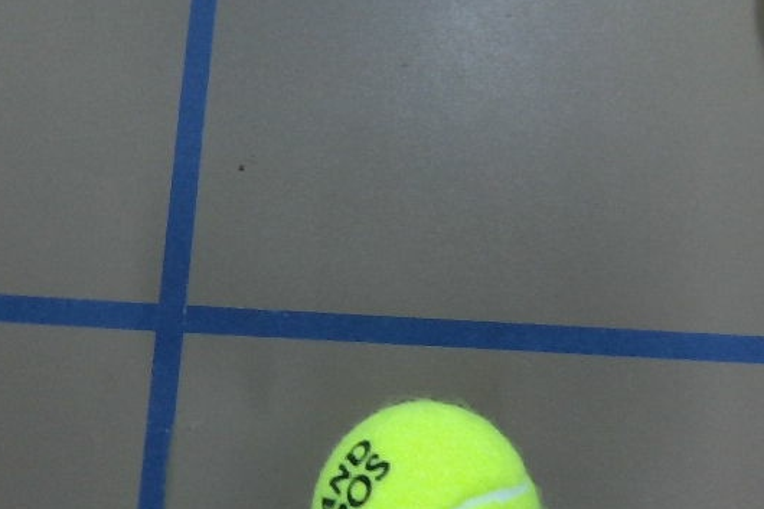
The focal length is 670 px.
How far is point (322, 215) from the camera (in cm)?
24.8
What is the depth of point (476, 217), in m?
0.25
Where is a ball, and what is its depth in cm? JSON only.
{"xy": [427, 498], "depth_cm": 17.5}
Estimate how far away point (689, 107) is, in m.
0.26
